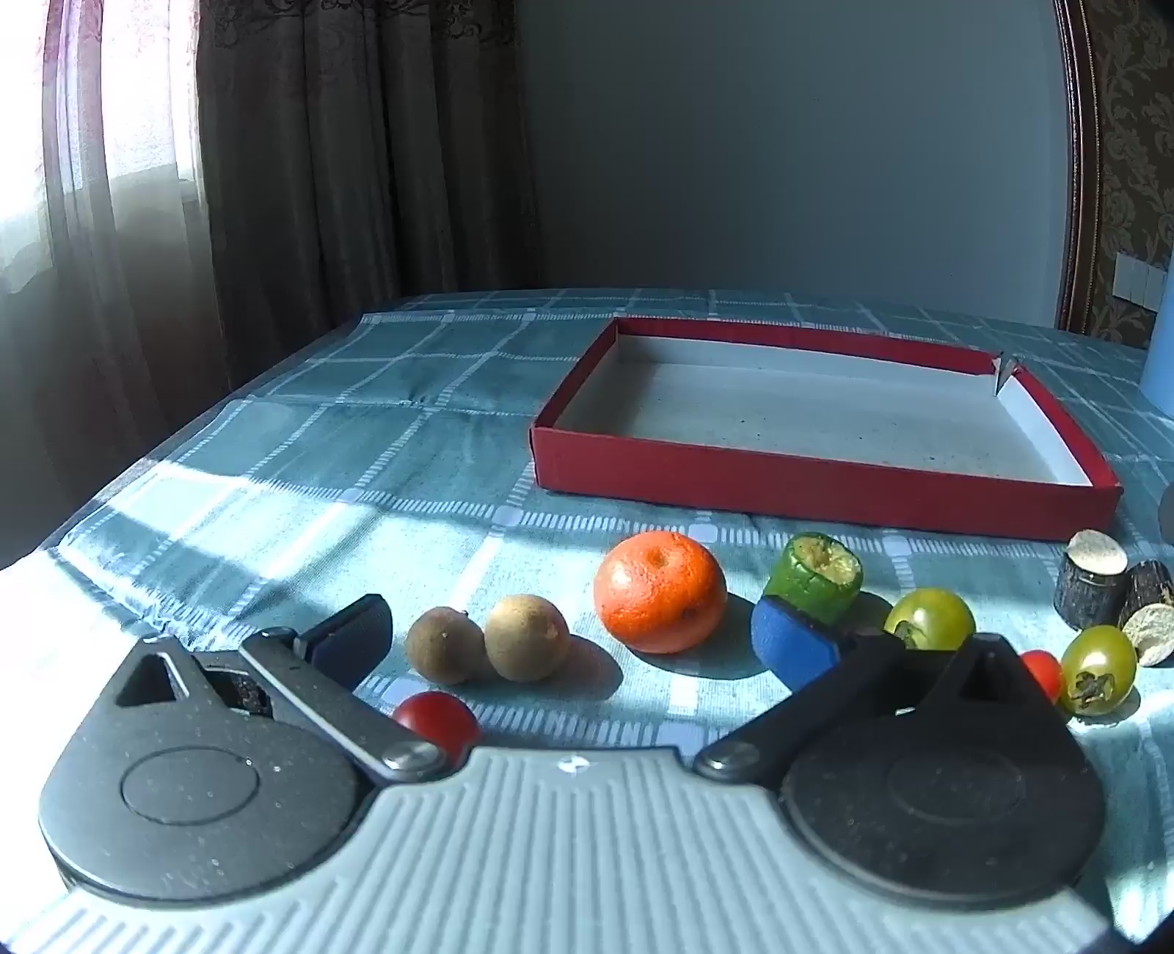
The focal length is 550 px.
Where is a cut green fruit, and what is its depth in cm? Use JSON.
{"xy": [817, 574], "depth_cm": 16.9}
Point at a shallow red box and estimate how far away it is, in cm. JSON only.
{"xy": [682, 412], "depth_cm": 32.7}
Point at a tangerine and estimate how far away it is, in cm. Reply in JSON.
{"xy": [658, 591], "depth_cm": 16.7}
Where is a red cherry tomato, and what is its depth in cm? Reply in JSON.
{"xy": [438, 717], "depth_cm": 13.2}
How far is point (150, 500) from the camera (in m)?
0.280
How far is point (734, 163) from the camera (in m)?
1.005
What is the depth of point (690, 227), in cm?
112.4
